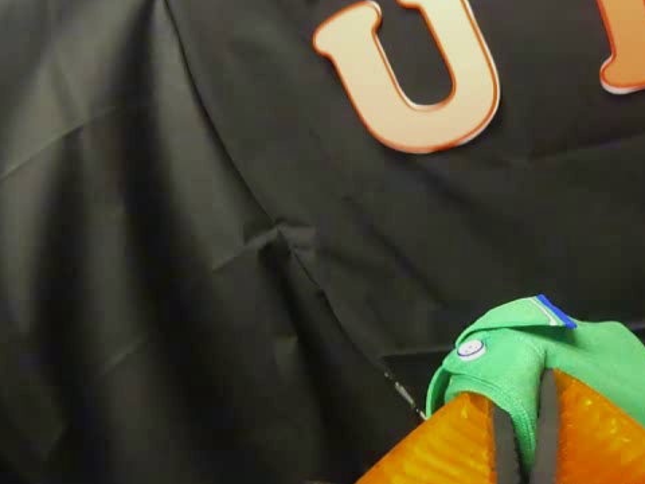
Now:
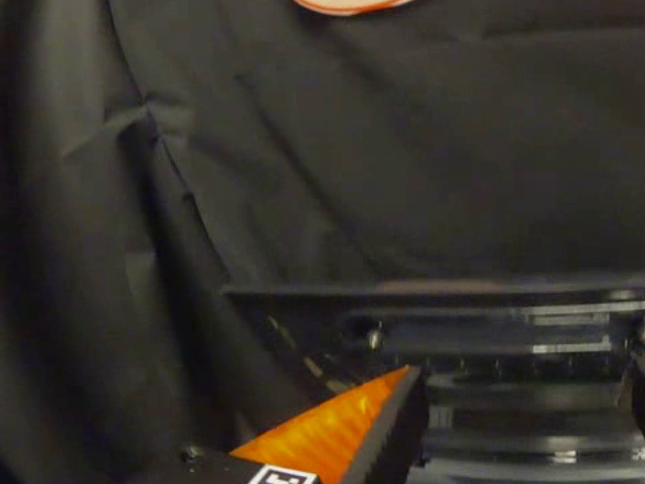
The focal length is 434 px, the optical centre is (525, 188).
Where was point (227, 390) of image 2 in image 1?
[356, 433]
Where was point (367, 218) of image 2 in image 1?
[469, 297]
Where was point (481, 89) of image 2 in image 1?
[538, 196]
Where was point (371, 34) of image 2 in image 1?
[446, 164]
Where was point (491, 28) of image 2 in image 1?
[534, 152]
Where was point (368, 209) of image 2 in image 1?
[469, 290]
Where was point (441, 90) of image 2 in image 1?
[509, 200]
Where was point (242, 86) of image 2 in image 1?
[349, 207]
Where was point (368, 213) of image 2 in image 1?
[469, 293]
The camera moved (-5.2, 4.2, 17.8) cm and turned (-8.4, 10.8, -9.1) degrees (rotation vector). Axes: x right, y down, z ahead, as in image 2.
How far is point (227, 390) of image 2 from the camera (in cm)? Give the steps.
Same point in image 1: (356, 433)
Lens distortion: too large to triangulate
Depth by eye ≈ 59.6 cm
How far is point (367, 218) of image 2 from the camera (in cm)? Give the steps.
Same point in image 1: (469, 297)
Lens distortion: too large to triangulate
Depth by eye ≈ 64.1 cm
